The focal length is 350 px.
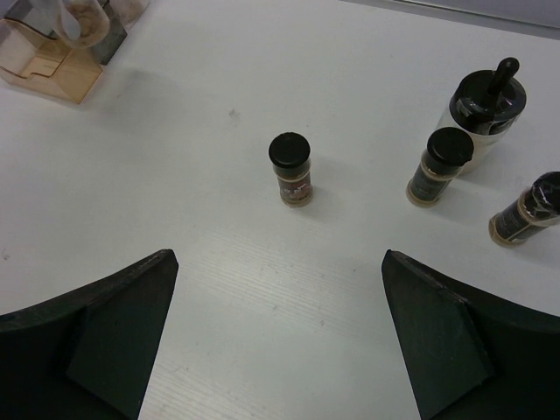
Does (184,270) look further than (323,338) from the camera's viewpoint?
Yes

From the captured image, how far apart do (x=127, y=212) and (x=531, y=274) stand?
477 millimetres

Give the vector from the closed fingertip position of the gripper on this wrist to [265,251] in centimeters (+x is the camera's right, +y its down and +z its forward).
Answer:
(-1.3, 2.9, 25.6)

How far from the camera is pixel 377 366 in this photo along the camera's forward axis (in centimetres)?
34.5

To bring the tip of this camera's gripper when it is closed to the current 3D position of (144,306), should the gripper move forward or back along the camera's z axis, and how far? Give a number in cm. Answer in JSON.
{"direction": "back", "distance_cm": 3.2}

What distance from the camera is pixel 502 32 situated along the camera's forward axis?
483 mm

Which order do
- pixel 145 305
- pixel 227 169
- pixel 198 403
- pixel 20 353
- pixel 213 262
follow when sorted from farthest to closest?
1. pixel 227 169
2. pixel 213 262
3. pixel 198 403
4. pixel 145 305
5. pixel 20 353

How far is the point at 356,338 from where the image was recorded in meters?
0.357

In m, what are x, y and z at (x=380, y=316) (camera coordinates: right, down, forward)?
(0.109, 0.114, 0.363)

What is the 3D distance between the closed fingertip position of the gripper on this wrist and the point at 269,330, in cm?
24.8

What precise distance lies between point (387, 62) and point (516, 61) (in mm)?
221

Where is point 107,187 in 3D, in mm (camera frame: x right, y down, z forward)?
(-231, -29, 466)

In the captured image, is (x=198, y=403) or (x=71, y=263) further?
(x=71, y=263)

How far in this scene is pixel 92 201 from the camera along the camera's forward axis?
0.460 metres

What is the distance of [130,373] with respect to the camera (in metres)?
0.106

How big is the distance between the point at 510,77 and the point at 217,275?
0.350 m

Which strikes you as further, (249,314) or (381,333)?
(249,314)

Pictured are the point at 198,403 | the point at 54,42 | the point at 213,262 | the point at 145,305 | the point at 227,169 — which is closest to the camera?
the point at 145,305

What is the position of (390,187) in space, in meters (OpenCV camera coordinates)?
(0.137, -0.025, 0.416)

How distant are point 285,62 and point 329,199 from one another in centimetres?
23.1

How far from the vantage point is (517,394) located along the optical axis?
2.52 inches

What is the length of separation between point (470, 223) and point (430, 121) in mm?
143

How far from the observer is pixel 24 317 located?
0.075 metres

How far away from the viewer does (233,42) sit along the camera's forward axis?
540 millimetres

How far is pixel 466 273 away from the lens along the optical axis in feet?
1.208

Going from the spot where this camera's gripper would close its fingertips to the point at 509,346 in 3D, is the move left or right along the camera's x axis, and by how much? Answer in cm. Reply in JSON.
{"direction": "right", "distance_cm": 4.4}

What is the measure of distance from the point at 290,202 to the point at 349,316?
5.69 inches
